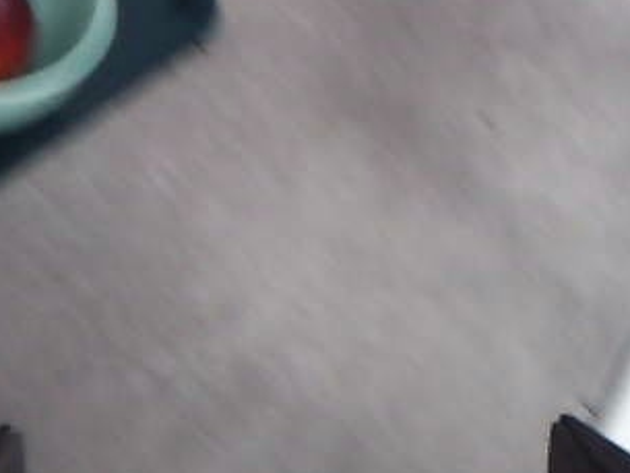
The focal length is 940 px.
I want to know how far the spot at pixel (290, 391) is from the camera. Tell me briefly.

The z-distance from the camera to the spot at pixel (290, 391) is 15.1 in.

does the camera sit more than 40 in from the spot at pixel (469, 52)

no

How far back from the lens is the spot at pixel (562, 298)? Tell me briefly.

From the viewpoint of this photo, the spot at pixel (562, 298) is 18.8 in away.

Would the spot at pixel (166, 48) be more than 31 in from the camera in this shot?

no

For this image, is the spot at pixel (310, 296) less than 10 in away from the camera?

no

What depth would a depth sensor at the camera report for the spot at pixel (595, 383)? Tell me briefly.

The spot at pixel (595, 383) appears at a camera distance of 18.1 in.

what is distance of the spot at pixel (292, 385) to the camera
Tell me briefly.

From the viewpoint of this photo, the spot at pixel (292, 385) is 15.2 in away.

